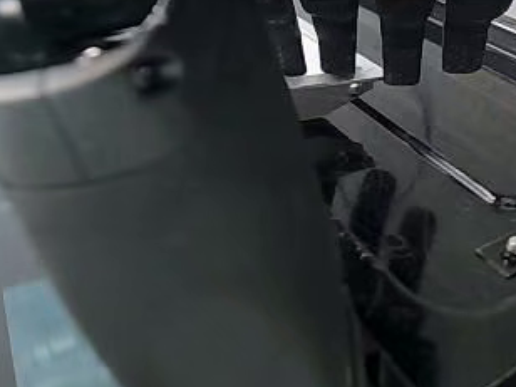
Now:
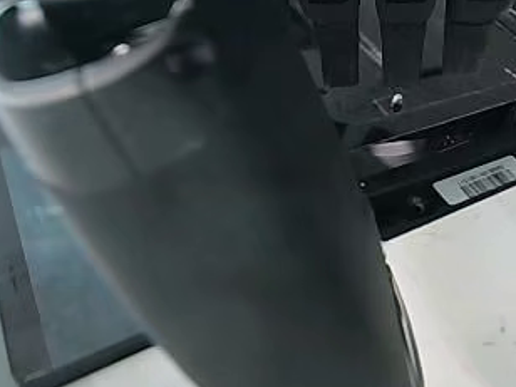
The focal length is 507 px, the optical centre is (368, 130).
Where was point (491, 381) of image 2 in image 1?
out of view
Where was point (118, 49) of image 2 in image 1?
on the gripper
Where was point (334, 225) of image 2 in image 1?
on the gripper
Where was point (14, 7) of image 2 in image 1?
on the gripper
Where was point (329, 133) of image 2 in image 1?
on the gripper
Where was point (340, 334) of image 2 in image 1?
on the gripper
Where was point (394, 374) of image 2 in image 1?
on the gripper
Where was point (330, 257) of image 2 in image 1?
on the gripper
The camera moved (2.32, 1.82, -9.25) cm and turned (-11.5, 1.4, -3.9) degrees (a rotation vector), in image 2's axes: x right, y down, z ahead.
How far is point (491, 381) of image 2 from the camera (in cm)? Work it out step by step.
Match in image 1: out of view, so can't triangulate
Depth ≈ 16.6 cm
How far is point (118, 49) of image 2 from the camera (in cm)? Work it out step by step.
Match in image 1: it moves with the camera, so can't triangulate
Depth ≈ 4.8 cm
